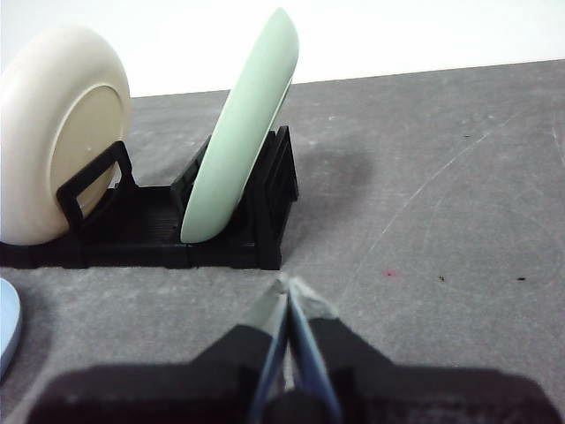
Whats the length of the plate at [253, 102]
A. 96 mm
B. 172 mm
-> B.
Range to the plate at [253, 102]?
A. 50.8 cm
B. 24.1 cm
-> B.
